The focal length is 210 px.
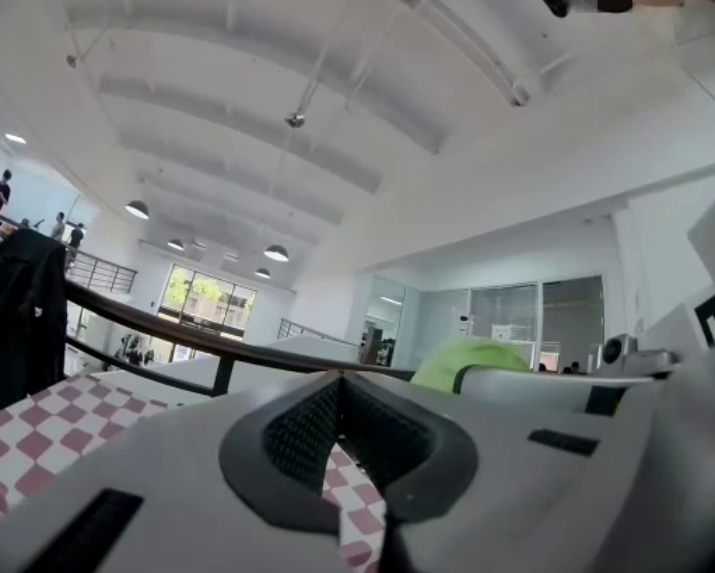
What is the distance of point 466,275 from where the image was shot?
353.1 centimetres

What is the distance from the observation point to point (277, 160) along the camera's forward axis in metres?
3.30

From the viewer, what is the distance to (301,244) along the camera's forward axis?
5933mm

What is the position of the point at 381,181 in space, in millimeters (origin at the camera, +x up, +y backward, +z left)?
(1889, -3552, -451)

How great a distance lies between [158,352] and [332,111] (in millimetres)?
7680

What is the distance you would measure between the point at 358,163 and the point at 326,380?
12.403 ft

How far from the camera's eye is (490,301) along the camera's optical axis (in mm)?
3505

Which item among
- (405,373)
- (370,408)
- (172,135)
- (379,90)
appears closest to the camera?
(370,408)

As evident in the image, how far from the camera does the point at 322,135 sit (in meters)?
2.73

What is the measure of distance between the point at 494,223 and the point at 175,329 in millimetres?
2271

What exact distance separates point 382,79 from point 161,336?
2886mm

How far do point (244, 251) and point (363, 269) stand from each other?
4.88 m

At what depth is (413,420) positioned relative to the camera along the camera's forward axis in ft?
0.22

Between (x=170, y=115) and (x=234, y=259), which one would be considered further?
(x=234, y=259)

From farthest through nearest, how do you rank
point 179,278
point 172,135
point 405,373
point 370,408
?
point 179,278
point 172,135
point 405,373
point 370,408

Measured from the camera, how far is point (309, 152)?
3085mm

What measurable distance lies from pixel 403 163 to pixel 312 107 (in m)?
1.58

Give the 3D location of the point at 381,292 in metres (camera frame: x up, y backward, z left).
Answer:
(-0.119, -4.446, -0.500)

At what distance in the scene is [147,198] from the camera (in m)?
4.05

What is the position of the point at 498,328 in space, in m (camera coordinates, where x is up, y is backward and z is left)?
(-0.731, -3.252, -2.387)

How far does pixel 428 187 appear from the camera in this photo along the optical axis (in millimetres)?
2532

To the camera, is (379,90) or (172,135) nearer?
(379,90)

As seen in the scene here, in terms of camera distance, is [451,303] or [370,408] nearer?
[370,408]
